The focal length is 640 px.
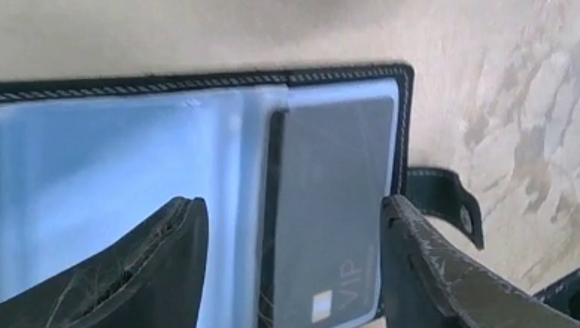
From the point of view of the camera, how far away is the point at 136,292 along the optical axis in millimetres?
92

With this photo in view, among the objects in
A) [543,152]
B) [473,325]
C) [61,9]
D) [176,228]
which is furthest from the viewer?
[543,152]

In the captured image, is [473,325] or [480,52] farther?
[480,52]

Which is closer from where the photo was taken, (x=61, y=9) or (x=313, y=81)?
(x=61, y=9)

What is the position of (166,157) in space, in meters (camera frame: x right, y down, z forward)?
(-0.035, -0.002, 0.185)

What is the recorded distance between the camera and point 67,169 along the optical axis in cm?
16.9

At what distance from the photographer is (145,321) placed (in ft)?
0.321

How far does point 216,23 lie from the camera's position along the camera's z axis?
0.187 m

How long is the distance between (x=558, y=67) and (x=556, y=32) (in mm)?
18

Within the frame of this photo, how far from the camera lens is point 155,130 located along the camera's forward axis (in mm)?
180

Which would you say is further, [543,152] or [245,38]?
[543,152]

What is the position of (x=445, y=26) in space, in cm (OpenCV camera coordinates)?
(6.1, -5.4, 24.4)

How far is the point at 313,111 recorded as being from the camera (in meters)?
0.205

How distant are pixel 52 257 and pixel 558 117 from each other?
0.796 feet

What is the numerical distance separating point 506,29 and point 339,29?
0.094 m

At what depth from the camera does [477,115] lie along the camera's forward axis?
271 mm

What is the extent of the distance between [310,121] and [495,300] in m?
0.125

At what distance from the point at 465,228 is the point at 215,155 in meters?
0.130

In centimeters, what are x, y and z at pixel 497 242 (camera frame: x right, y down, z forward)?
(10.0, 3.7, 30.8)

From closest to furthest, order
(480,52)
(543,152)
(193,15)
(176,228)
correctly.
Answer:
(176,228), (193,15), (480,52), (543,152)

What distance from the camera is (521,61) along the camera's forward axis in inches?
10.99

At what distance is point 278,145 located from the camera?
20.1 centimetres

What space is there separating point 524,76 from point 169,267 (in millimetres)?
221
